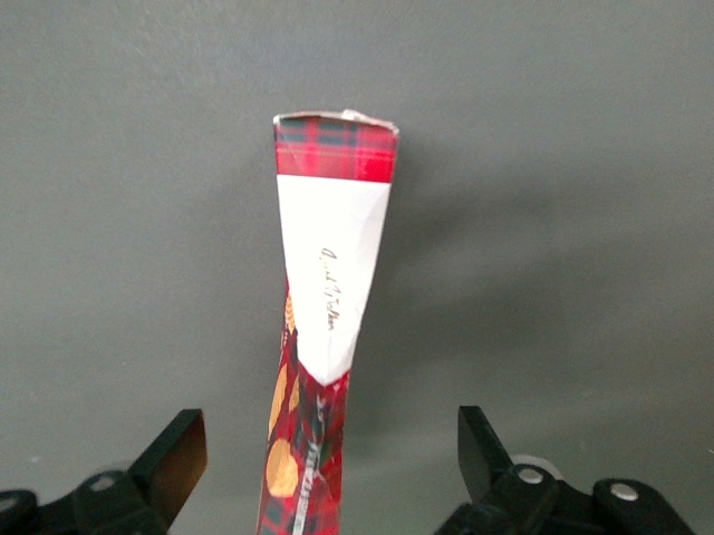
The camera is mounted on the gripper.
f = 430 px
Seen from the camera, which is farther off, the red cookie box near (329, 324) or point (300, 425)? -> point (300, 425)
please estimate depth for point (425, 33) -> approx. 221 mm
If you measured from the camera, would point (661, 421) or point (504, 505) be closer? -> point (504, 505)
Tell me how far into the scene point (403, 91) sits, measured from the camera. -> approx. 230 mm
Point (435, 308) farther than point (280, 40) by? -> approx. 53 mm
